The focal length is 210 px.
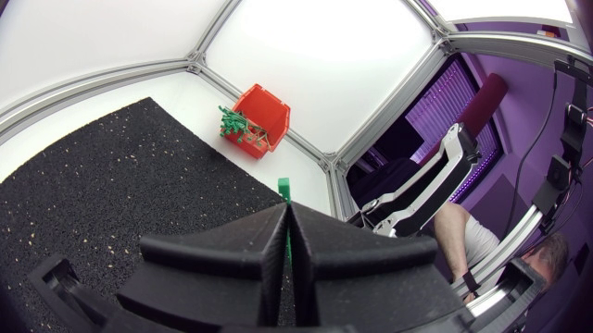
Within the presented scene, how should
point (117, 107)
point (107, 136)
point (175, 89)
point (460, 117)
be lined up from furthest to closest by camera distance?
point (460, 117)
point (175, 89)
point (117, 107)
point (107, 136)

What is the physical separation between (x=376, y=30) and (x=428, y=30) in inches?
9.61

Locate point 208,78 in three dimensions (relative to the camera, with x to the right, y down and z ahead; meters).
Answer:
(-0.305, -0.280, 0.732)

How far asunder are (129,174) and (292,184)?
16.75 inches

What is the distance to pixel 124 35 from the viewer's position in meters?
0.32

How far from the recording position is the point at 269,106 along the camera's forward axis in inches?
26.54

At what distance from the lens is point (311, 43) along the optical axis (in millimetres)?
684

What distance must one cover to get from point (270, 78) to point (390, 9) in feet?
1.80

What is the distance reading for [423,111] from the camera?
2.31 metres

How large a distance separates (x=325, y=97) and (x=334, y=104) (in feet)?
0.14

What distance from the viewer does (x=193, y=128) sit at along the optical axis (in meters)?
0.47

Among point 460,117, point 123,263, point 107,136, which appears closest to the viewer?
point 123,263

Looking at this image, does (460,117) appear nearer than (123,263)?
No

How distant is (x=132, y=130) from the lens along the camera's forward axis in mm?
313

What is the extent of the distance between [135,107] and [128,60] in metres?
0.17

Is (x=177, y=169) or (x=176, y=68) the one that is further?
(x=176, y=68)

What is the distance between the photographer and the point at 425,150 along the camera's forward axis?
2416mm

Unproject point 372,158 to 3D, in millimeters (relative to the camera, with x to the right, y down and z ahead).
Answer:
(723, 66, 1705)

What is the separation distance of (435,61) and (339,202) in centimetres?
66.5

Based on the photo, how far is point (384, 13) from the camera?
1.979 ft

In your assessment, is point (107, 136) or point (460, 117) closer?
point (107, 136)

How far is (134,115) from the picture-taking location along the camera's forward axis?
0.34m

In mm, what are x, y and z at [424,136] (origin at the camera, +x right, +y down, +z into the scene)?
(1863, -198, 2421)
